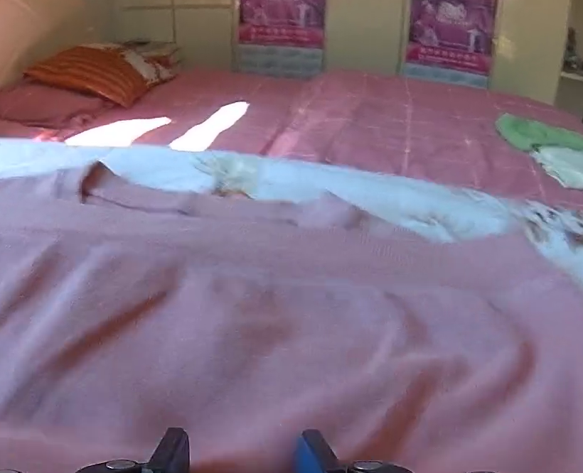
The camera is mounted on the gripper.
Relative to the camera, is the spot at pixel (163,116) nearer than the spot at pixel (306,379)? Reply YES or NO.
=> NO
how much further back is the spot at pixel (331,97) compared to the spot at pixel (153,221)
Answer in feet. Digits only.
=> 3.8
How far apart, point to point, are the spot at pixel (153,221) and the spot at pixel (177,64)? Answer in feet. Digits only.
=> 7.2
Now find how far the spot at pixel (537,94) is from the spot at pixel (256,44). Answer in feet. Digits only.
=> 4.2
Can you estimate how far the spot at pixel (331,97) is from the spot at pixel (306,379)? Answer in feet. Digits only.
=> 4.4
